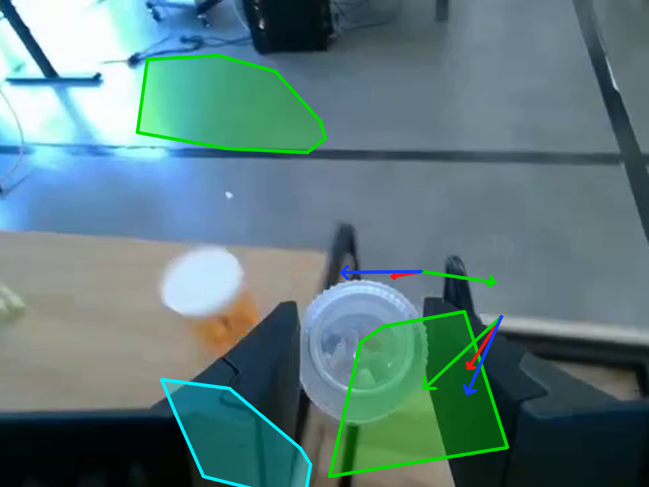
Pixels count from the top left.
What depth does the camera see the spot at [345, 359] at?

10.3 cm

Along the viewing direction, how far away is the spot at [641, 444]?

4.0 cm

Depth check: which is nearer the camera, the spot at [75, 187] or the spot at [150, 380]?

The spot at [150, 380]

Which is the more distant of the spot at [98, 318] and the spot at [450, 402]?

The spot at [98, 318]

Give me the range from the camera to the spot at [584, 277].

136.9 cm

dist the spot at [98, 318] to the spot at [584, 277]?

143.9 cm

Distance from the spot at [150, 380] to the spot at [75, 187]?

212.7 cm

